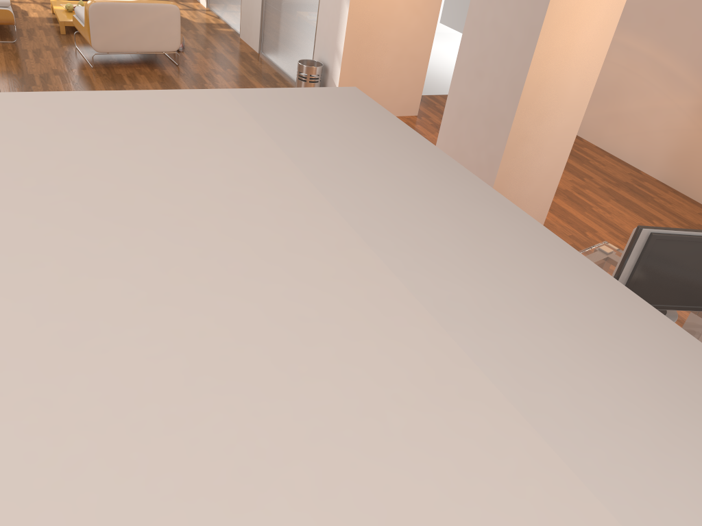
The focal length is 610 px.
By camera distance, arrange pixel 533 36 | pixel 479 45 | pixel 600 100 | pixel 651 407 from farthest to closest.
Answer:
pixel 600 100 → pixel 479 45 → pixel 533 36 → pixel 651 407

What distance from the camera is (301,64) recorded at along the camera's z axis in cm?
585

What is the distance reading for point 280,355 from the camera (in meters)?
0.21

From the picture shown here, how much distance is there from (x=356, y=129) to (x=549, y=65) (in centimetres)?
373

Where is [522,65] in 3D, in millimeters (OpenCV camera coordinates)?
(1049, -1213, 3729)

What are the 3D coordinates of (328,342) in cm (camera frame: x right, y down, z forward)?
(-1, 3, 22)

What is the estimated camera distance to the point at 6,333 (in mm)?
203

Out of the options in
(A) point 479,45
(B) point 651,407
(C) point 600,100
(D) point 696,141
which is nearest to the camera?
(B) point 651,407

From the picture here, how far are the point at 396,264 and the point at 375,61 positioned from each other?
594cm

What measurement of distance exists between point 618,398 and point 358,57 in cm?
590

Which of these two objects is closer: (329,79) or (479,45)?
(479,45)

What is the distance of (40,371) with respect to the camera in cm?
19

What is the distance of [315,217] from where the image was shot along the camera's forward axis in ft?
0.98

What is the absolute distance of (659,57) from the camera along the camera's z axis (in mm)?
5731

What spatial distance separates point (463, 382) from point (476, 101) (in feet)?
13.7

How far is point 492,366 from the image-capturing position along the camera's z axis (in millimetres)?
225

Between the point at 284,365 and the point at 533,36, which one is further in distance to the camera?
the point at 533,36

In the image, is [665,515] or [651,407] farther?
[651,407]

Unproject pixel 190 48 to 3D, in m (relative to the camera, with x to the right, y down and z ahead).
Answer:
(-1.93, -2.58, 7.30)

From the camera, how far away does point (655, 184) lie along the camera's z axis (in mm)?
5817

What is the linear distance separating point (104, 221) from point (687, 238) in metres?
2.44

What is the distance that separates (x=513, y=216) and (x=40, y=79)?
6.44m

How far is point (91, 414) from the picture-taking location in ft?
0.59
